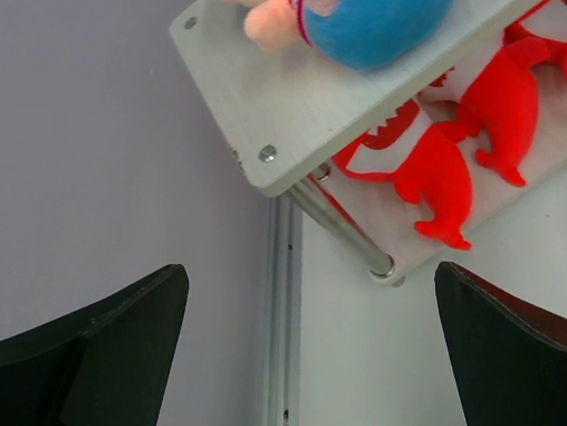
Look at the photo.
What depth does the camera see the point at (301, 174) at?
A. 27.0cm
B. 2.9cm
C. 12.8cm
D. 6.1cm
A. 27.0cm
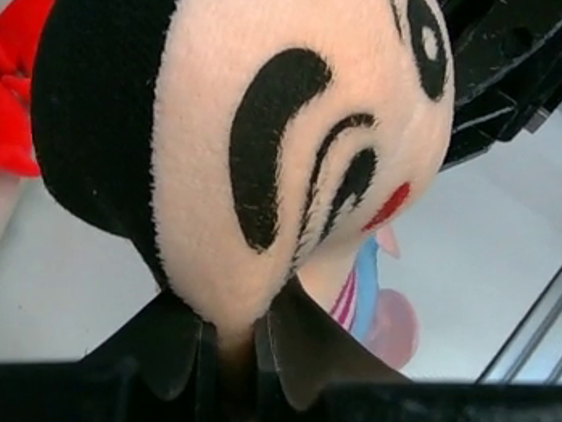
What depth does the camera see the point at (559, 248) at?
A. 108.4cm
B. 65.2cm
B. 65.2cm
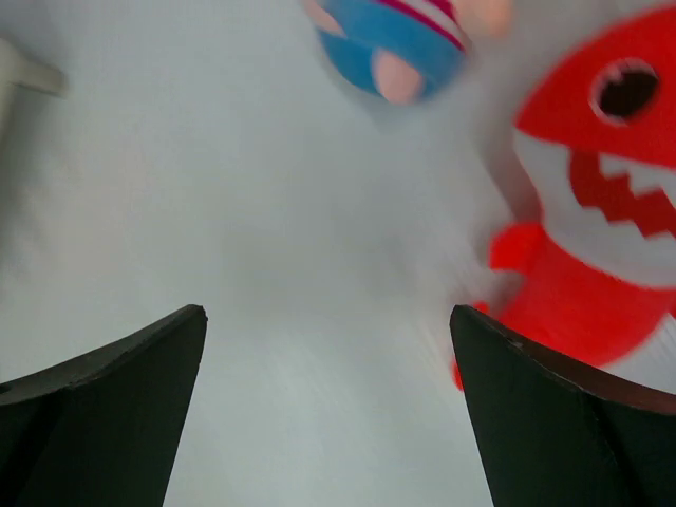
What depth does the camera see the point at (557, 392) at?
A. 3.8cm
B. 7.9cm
B. 7.9cm
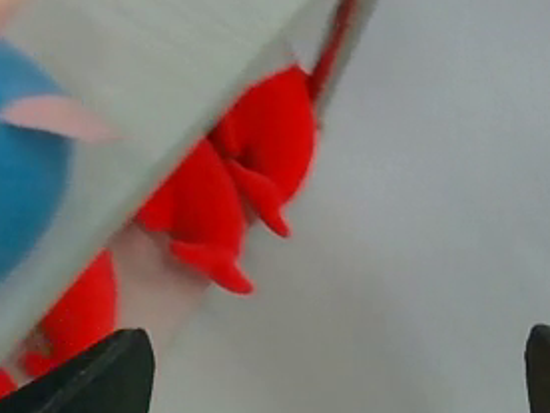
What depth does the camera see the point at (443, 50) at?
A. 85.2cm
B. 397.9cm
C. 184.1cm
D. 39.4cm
A. 85.2cm
